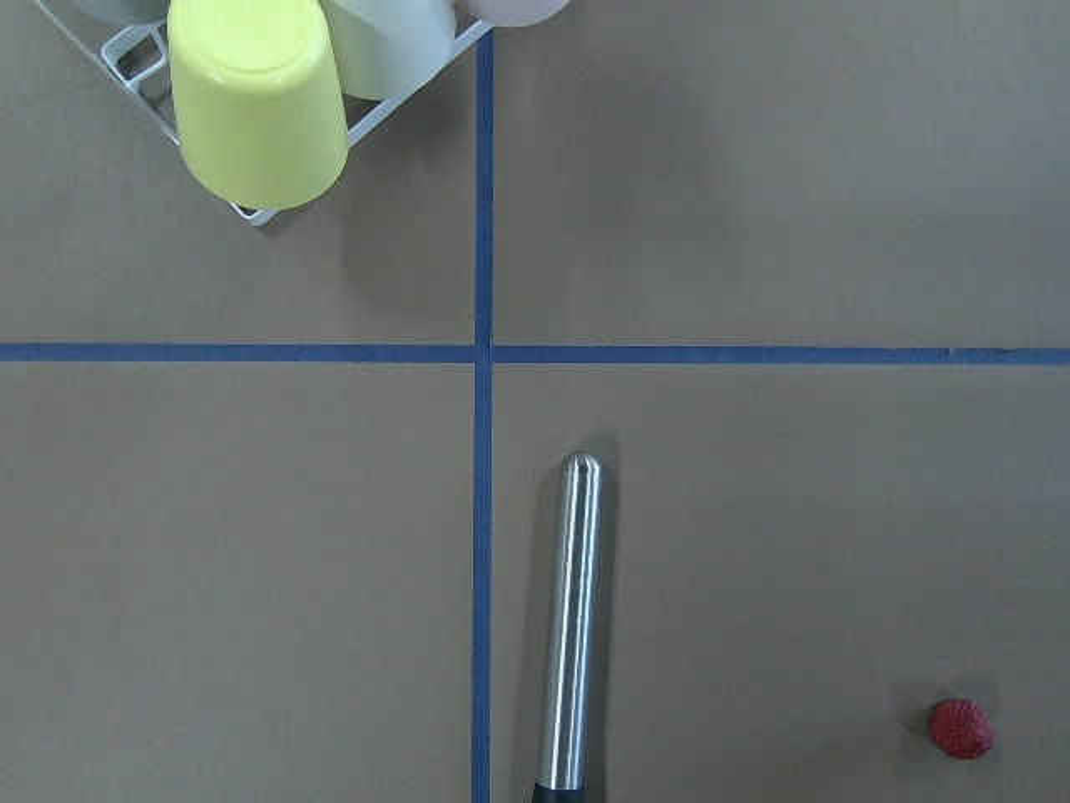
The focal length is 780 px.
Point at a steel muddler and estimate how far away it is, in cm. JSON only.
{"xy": [572, 636], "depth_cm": 40.9}
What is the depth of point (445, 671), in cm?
42.2
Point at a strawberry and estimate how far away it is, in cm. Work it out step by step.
Pixel: (958, 728)
Edges: (960, 698), (960, 758)
Size in the image = 758 - 698 = 60 px
Physical size ≈ 3.0 cm
Distance = focal length * physical size / size in the image = 780 * 3.0 / 60 = 39.0 cm
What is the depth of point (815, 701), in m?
0.426
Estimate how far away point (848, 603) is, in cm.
43.0
